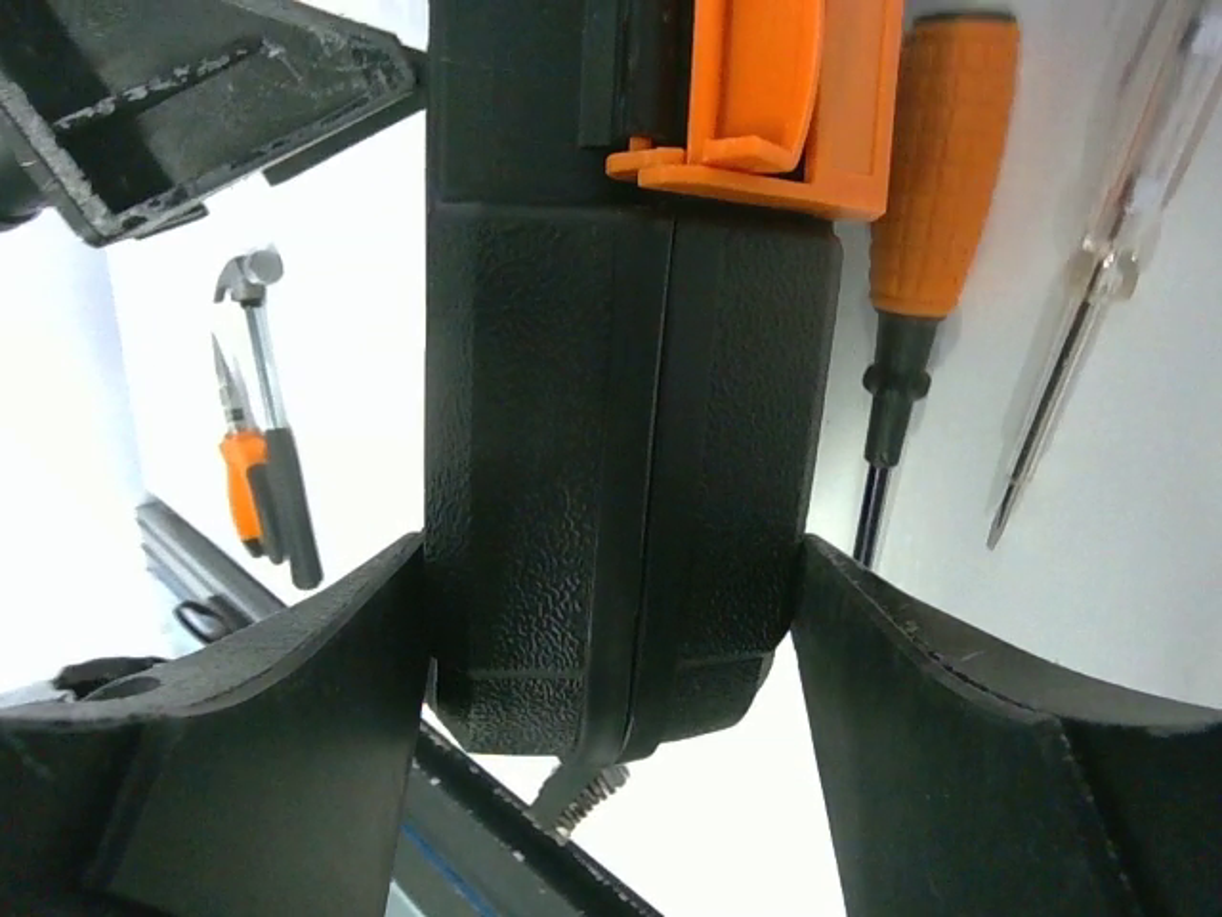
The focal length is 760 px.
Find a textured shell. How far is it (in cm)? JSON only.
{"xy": [621, 440], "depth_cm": 11.6}
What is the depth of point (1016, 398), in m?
0.191
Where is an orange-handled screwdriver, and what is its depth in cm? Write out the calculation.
Position in the image: (936, 155)
Opposite edges: (872, 246), (972, 263)
Span in the image = sqrt((972 - 872)^2 + (263 - 246)^2) = 101 px
Actual span: about 2.4 cm
Depth = focal length * actual span / span in the image = 760 * 2.4 / 101 = 18.1 cm
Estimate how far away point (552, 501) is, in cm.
11.8
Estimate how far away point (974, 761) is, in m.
0.072
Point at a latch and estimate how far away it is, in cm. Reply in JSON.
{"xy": [764, 106], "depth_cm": 10.4}
